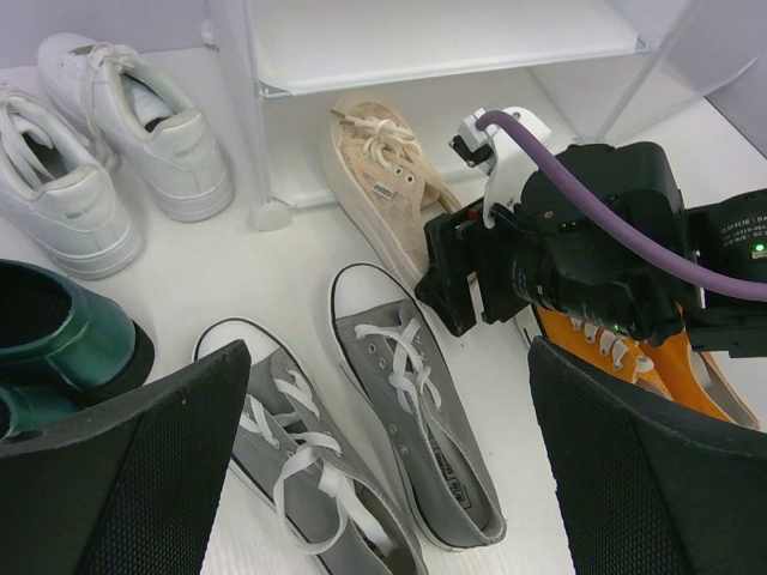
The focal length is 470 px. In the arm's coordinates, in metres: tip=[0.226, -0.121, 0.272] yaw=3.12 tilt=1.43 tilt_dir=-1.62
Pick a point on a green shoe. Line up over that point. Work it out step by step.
Green shoe: pixel (70, 342)
Going straight down, the gripper lands at: (349, 464)
Gap right in the image ≈ -0.189 m
Gap up in the image ≈ 0.070 m
Image right, in the arm's axes = (cos(yaw), sin(yaw)) = (cos(3.12), sin(3.12)) = (-1.000, 0.022)
Image up, in the arm's axes = (-sin(yaw), cos(yaw)) = (-0.022, -1.000)
Move = gap right × image right + gap up × image up = -0.189 × (-1.000, 0.022) + 0.070 × (-0.022, -1.000) = (0.187, -0.074) m
Target = tip + move = (0.226, -0.121) + (0.187, -0.074) = (0.413, -0.195) m
Distance to move = √(0.187² + (-0.074)²) = 0.201 m
Already lined up (within 0.02 m)? 0.201 ≥ 0.02, so no
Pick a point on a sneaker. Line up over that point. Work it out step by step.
Sneaker: pixel (291, 455)
Going straight down, the gripper lands at: (349, 464)
Gap right in the image ≈ -0.039 m
Gap up in the image ≈ 0.010 m
Image right, in the arm's axes = (cos(yaw), sin(yaw)) = (cos(3.12), sin(3.12)) = (-1.000, 0.022)
Image up, in the arm's axes = (-sin(yaw), cos(yaw)) = (-0.022, -1.000)
Move = gap right × image right + gap up × image up = -0.039 × (-1.000, 0.022) + 0.010 × (-0.022, -1.000) = (0.039, -0.011) m
Target = tip + move = (0.226, -0.121) + (0.039, -0.011) = (0.265, -0.132) m
Distance to move = √(0.039² + (-0.011)²) = 0.041 m
Already lined up (within 0.02 m)? 0.041 ≥ 0.02, so no
